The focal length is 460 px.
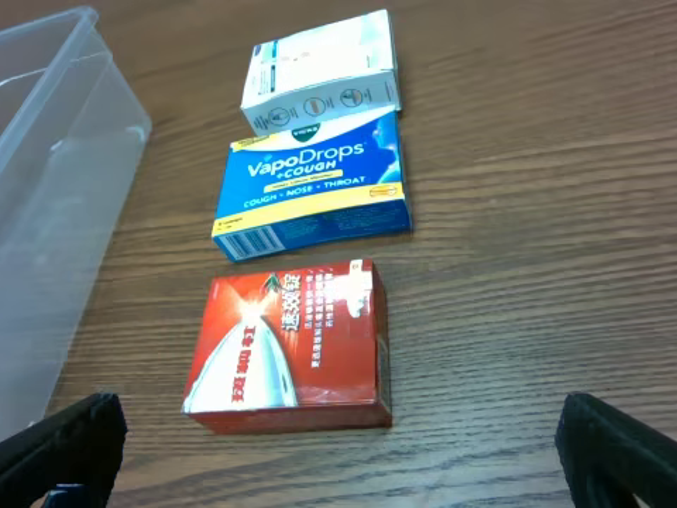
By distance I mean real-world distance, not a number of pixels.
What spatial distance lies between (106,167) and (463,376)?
0.283 metres

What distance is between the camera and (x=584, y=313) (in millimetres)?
208

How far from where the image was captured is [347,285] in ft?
0.699

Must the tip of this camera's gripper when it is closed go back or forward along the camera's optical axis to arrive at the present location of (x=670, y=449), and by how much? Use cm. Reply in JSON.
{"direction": "back", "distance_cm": 2.7}

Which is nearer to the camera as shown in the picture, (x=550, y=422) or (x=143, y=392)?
(x=550, y=422)

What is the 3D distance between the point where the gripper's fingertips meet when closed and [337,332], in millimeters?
106

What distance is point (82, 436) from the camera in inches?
3.17

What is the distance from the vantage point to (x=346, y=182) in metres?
0.251

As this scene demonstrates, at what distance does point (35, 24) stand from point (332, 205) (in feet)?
0.924

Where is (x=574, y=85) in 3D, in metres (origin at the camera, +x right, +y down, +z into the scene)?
(0.153, -0.109, 0.295)

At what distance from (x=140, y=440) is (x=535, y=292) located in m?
0.209

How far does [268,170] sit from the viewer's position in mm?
276

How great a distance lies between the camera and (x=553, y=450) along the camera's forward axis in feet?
0.590

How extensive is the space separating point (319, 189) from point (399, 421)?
127 millimetres

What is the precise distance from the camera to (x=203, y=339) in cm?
21.8

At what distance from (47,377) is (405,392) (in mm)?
202

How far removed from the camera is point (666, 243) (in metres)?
0.218

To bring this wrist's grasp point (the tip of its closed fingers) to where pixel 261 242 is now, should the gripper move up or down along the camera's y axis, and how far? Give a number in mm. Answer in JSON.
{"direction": "up", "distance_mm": 41}

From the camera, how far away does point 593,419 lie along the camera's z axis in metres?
0.083

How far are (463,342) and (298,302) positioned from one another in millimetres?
80

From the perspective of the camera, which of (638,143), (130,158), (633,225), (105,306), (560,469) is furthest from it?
(130,158)

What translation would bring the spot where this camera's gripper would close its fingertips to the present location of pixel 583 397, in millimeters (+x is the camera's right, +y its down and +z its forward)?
(48, -7, -6)

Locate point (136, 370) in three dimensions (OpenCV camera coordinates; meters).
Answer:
(-0.113, 0.065, 0.254)

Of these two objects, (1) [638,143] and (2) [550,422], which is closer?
(2) [550,422]

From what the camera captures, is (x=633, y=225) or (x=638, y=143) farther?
(x=638, y=143)

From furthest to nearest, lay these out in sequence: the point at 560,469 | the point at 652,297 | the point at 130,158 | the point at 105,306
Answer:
the point at 130,158, the point at 105,306, the point at 652,297, the point at 560,469

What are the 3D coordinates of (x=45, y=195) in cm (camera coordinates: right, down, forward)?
(-17.3, -3.5, 26.8)
